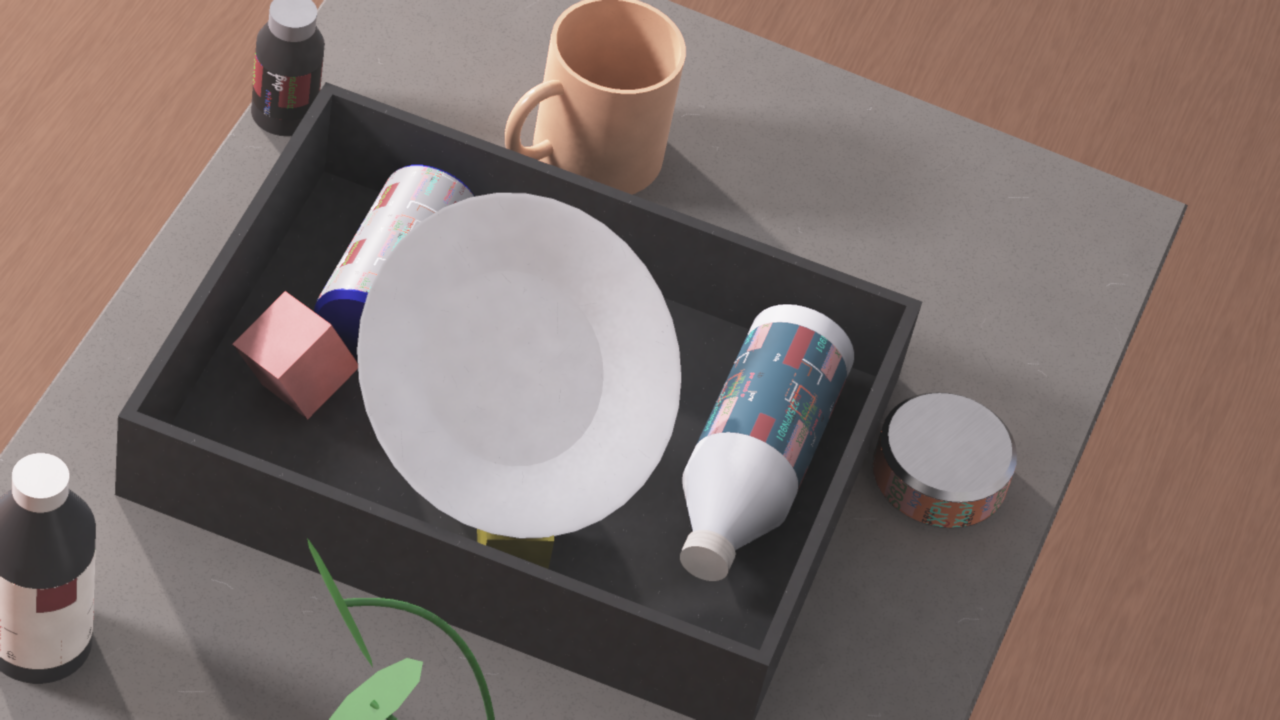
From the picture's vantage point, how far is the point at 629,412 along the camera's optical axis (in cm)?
205.7

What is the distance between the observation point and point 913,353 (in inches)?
86.60

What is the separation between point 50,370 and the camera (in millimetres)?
3142

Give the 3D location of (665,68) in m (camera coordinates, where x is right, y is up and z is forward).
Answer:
(0.017, 0.189, 2.242)

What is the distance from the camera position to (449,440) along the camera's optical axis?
2.01 metres

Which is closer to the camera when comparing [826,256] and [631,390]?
[631,390]

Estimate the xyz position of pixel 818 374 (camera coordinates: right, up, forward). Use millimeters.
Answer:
(108, -9, 2093)

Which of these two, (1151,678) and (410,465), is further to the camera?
(1151,678)

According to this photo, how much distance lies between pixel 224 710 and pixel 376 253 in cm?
30.9

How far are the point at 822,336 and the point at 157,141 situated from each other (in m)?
1.37

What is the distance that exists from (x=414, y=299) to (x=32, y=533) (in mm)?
279

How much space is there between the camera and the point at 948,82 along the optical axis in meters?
3.54

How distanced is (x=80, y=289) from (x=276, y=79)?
41.36 inches

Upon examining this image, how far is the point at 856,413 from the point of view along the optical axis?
2.16 meters

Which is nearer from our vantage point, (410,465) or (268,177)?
(410,465)

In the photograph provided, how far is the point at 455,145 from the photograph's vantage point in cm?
216.3

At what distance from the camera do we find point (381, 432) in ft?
6.50
